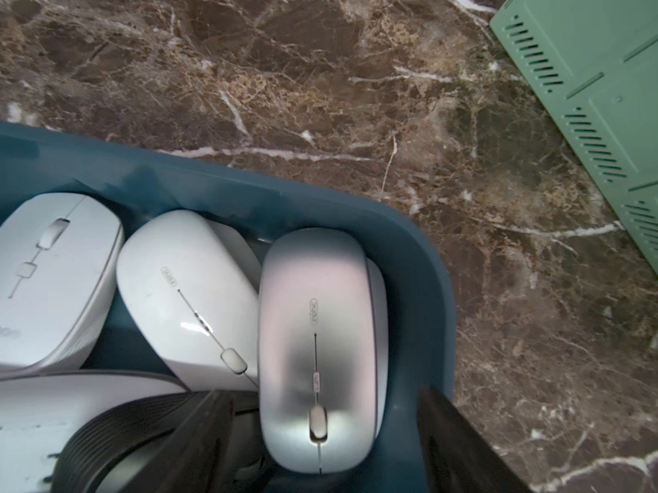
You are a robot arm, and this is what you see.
Query: Please report the distance between the lens and point (85, 302).
A: 23.7 cm B: 13.5 cm C: 7.7 cm D: 4.4 cm
Result: B
Query: So how far away from us is point (392, 131) in this picture?
A: 20.6 cm B: 60.3 cm C: 103.3 cm D: 35.3 cm
Result: A
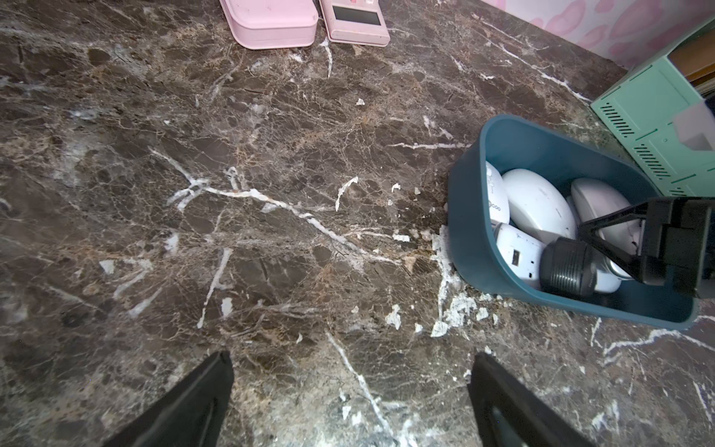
Query: Please report the distance between the lens and point (362, 214).
A: 23.9 cm B: 11.5 cm
Result: A
Query: So how far away from us is point (611, 257) in this picture?
A: 75.5 cm B: 24.2 cm C: 42.8 cm
Result: B
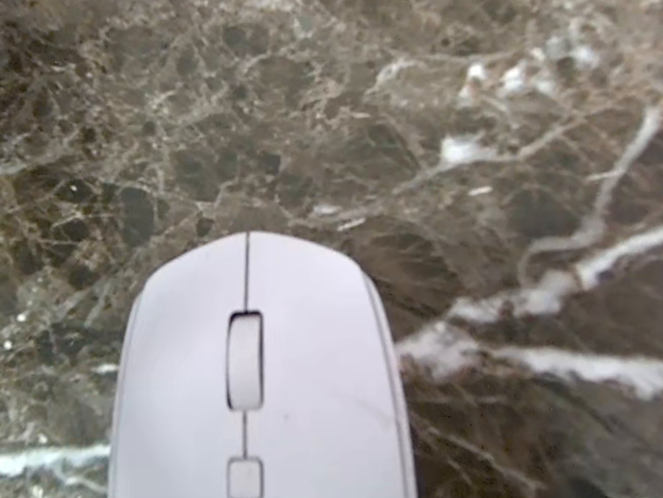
Query: Please report the distance between the lens and point (602, 330).
A: 13.8 cm B: 26.2 cm
Result: A
Query: So how far away from us is point (23, 482) in this picture?
A: 14.4 cm B: 29.1 cm
Result: A
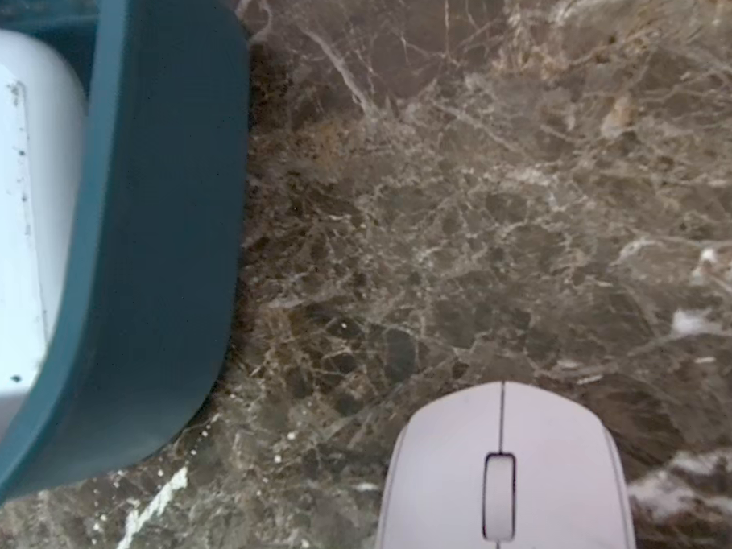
Query: Please report the distance between the lens and point (149, 256).
A: 12.3 cm B: 5.4 cm C: 3.6 cm D: 8.1 cm
Result: A
Query: So how far away from us is point (266, 389) in this picture?
A: 16.2 cm B: 10.6 cm
Result: A
